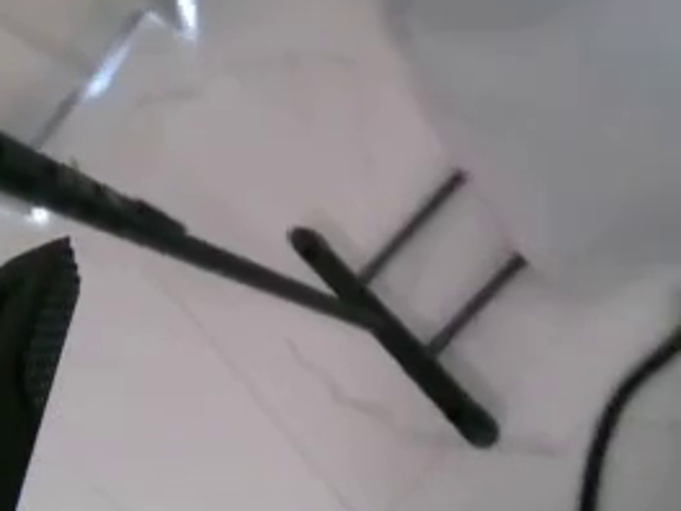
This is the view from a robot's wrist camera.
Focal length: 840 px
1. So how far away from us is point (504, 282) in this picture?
109.2 cm
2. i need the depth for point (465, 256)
112.8 cm
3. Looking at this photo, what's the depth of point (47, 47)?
140.9 cm
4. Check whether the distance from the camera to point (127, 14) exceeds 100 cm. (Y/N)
Y
